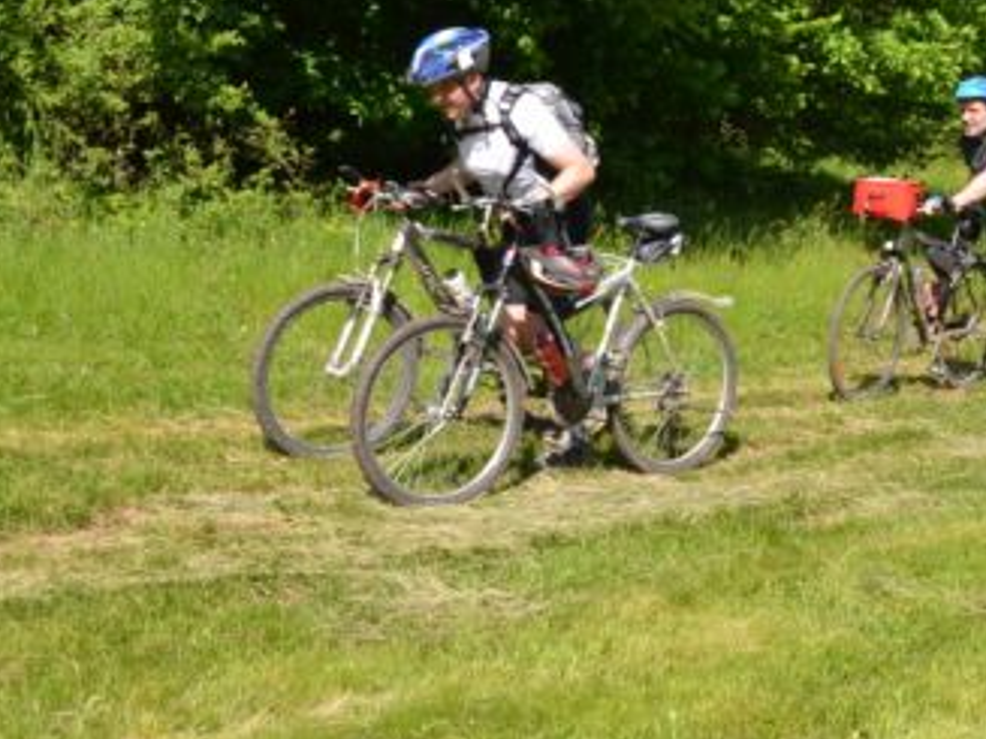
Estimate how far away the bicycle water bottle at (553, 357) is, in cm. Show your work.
Opposite edges: (535, 319), (567, 386)
Physical span ~ 36.1 cm
Span in pixels = sqrt((567 - 535)**2 + (386 - 319)**2) = 74 px
Focal length ~ 1660 px
Distance from the camera = focal length * physical span / span in pixels = 1660 * 36.1 / 74 = 809.8 cm
